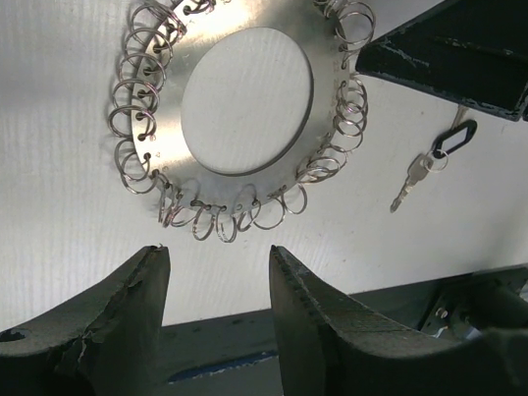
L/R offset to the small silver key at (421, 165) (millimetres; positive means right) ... 146
